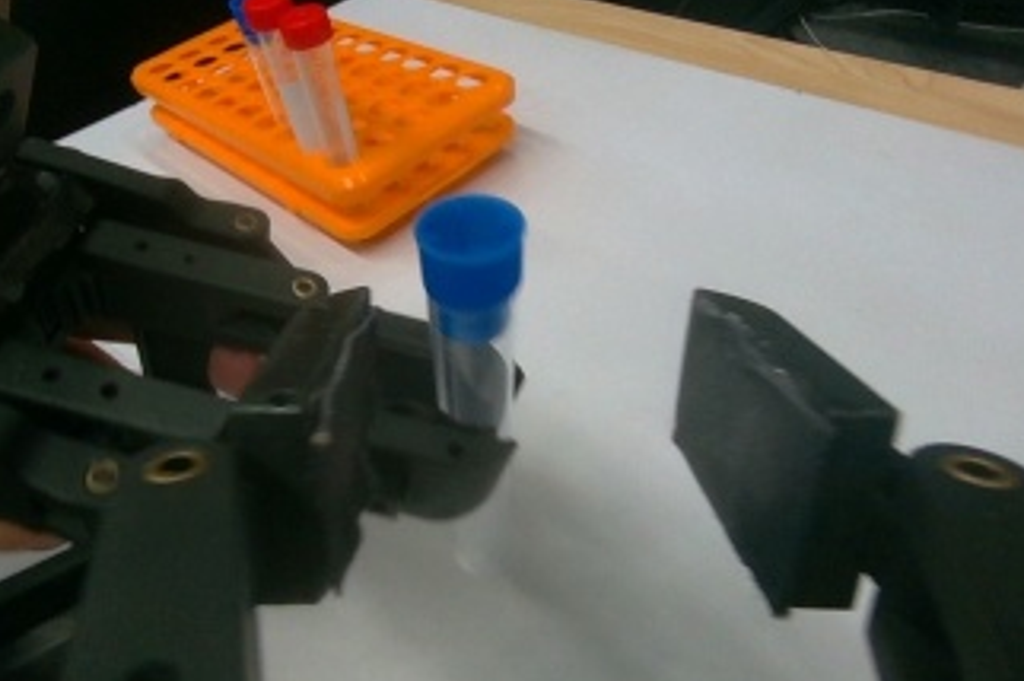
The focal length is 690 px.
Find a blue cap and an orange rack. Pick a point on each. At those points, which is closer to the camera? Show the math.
Blue cap: pixel (472, 224), depth ≈ 10.2 cm
Orange rack: pixel (424, 97), depth ≈ 36.8 cm
Compare the depths: 10.2 < 36.8
Answer: blue cap
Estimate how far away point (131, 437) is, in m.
0.112
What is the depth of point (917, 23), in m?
1.658
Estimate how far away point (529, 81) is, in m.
0.458
